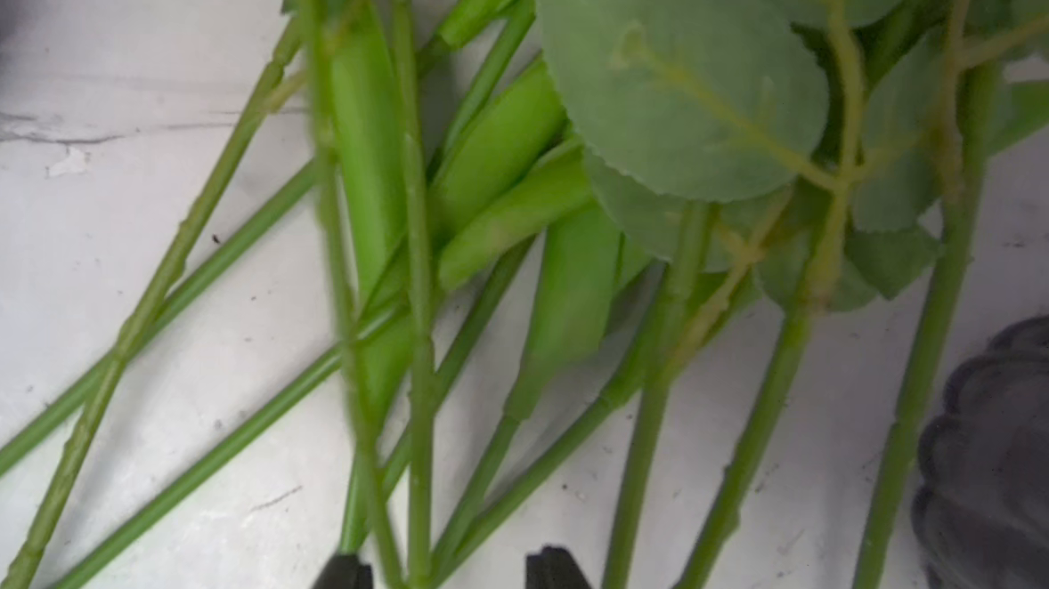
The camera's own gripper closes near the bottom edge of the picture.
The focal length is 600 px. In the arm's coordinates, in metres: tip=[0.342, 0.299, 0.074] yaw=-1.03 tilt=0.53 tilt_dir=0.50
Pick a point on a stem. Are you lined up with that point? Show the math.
Stem: pixel (987, 82)
Spot straight below the gripper: (443, 474)
Error right in the image ≈ 0.097 m
Error up in the image ≈ 0.080 m
Image right, in the arm's axes = (cos(yaw), sin(yaw)) = (cos(-1.03), sin(-1.03)) = (0.515, -0.857)
Image up, in the arm's axes = (-sin(yaw), cos(yaw)) = (0.857, 0.515)
Move = error right × image right + error up × image up = 0.097 × (0.515, -0.857) + 0.080 × (0.857, 0.515) = (0.119, -0.042) m
New position = tip + move = (0.342, 0.299) + (0.119, -0.042) = (0.461, 0.257) m
Distance to move = √(0.119² + (-0.042)²) = 0.126 m
Lined up (within 0.02 m)? 0.126 ≥ 0.02, so no
